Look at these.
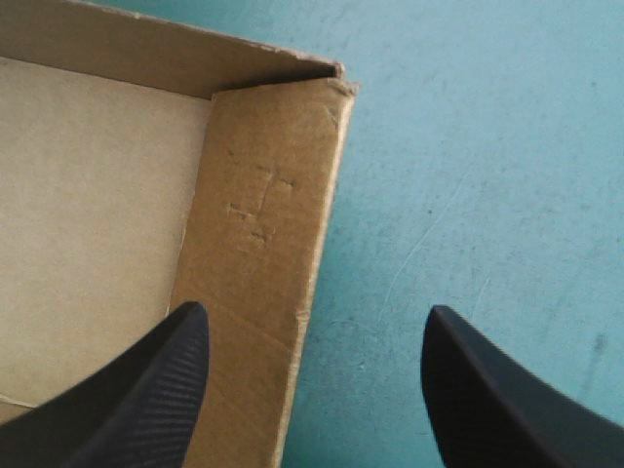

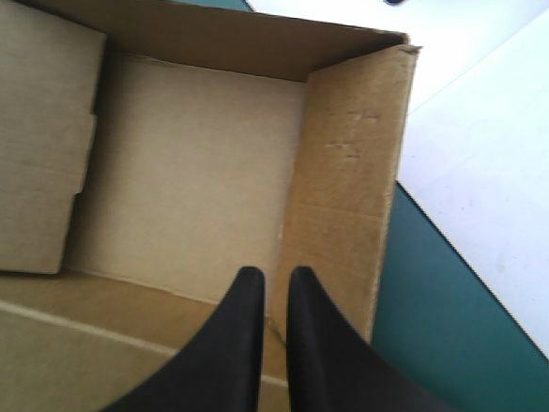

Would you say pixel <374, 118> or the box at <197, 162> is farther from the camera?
That would be the box at <197, 162>.
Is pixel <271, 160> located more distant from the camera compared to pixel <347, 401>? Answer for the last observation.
yep
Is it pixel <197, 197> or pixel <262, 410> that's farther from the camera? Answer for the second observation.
Pixel <197, 197> is deeper.
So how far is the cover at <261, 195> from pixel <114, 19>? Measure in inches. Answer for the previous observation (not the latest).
Around 3.0 inches, point to point.
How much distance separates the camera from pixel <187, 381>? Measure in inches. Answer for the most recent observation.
I'd say 2.8 inches.
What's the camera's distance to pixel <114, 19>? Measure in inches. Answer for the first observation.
Roughly 6.4 inches from the viewpoint.
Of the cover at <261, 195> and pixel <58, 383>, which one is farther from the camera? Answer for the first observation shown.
pixel <58, 383>
